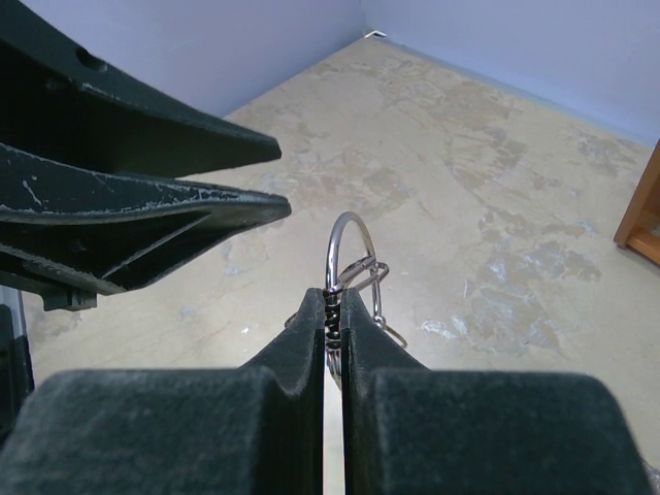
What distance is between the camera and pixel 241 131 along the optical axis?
0.17 meters

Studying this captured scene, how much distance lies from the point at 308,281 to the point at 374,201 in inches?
5.18

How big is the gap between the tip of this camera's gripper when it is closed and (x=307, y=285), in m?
0.30

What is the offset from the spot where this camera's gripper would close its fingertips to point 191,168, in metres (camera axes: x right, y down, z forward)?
(-0.065, -0.054, 0.034)

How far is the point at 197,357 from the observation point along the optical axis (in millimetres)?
421

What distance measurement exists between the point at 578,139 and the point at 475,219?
0.17 metres

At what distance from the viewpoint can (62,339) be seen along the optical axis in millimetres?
481

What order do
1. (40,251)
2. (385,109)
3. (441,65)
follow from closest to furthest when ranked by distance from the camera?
(40,251), (385,109), (441,65)

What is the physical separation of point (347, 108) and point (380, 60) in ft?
0.47

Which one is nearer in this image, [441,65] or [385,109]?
[385,109]

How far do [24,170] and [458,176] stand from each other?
0.46 metres

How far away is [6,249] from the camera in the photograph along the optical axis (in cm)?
11.4

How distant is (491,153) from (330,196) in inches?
8.22

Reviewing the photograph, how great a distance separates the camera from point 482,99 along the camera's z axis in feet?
1.88

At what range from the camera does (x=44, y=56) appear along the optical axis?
0.12 meters

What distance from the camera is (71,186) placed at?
116 mm

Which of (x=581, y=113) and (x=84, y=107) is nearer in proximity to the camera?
(x=84, y=107)

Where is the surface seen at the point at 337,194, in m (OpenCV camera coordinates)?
(0.001, -0.075, 0.522)

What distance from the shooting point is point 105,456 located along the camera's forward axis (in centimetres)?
3.0

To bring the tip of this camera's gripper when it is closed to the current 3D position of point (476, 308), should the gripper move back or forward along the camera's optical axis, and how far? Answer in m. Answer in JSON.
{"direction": "forward", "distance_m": 0.232}

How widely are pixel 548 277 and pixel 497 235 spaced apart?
0.07m

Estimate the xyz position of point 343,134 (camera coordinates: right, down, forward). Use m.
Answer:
(0.010, -0.175, 0.598)

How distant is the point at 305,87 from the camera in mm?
708

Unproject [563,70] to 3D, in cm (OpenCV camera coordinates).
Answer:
(29.7, -23.9, 52.5)

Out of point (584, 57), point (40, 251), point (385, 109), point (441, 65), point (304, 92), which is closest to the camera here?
point (40, 251)

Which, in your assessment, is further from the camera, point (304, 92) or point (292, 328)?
point (304, 92)

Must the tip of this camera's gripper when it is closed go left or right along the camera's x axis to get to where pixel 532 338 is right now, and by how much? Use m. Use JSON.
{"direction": "right", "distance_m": 0.173}
